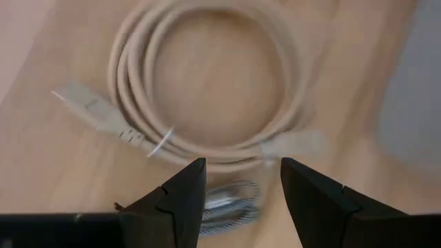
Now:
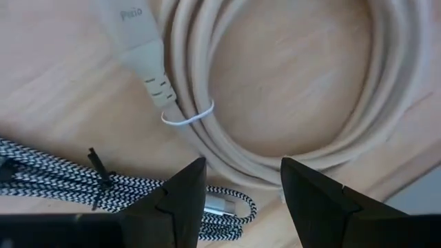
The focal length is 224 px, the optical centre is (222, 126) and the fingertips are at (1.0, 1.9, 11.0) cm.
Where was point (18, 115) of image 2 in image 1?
[66, 199]
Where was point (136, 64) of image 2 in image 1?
[109, 128]
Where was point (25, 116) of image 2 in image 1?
[70, 198]
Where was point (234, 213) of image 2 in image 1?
[240, 196]
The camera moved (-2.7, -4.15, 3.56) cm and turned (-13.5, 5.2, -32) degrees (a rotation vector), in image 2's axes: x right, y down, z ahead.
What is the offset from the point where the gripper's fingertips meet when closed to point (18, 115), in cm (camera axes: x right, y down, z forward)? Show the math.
In image 1: (66, 199)
Lens distortion: small
Corrected for the turn = (66, 199) rotated by (13.5, -5.2, 32) degrees = (33, 45)
Parallax in y = 45 - 115 = -70 px
Pixels from centre = 45 - 126 = -81 px
Depth = (focal length * move down - pixels from centre * move ahead) / parallax = (224 * (-4.15) - (-81) * 3.56) / (-70) = (-929.6 - (-288.36)) / (-70) = -641.24 / (-70) = 9.2 cm
Right of the camera ≈ -8.5 cm
Down from the camera ≈ -0.5 cm
From the fingertips = (right, down, depth) - fingertips = (-8.5, -0.5, 9.2) - (1.0, 1.9, 11.0) = (-9.5, -2.4, -1.8) cm
If I closed now, would that point be between the fingertips? no
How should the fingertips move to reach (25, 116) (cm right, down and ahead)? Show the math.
In image 1: (70, 198)
Lens distortion: small
Corrected for the turn = (70, 198) rotated by (13.5, -5.2, 32) degrees = (38, 47)
Parallax in y = 47 - 116 = -69 px
Pixels from centre = 47 - 126 = -79 px
Depth = (focal length * move down - pixels from centre * move ahead) / parallax = (224 * (-4.15) - (-79) * 3.56) / (-69) = (-929.6 - (-281.24)) / (-69) = -648.36 / (-69) = 9.4 cm
Right of the camera = (x - centre x) * depth / focal length = (25 - 222) * 9.4 / 224 = -8.3 cm
Down from the camera = (y - centre y) * depth / focal length = (116 - 126) * 9.4 / 224 = -0.4 cm
From the fingertips = (right, down, depth) - fingertips = (-8.3, -0.4, 9.4) - (1.0, 1.9, 11.0) = (-9.3, -2.3, -1.6) cm
If I closed now, would that point be between the fingertips? no
